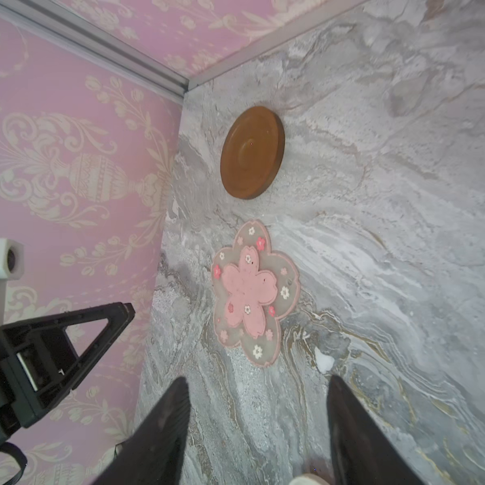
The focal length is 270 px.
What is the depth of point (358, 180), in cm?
24.1
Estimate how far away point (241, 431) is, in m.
0.32
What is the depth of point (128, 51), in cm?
48.3
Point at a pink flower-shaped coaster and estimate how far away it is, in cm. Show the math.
Pixel: (254, 273)
Edge pixels: (231, 347), (269, 239)
Span in pixels = √((269 - 231)² + (347 - 239)²) = 114 px
Physical span ≈ 13.7 cm
Distance = focal length × physical span / span in pixels = 270 × 13.7 / 114 = 32.4 cm
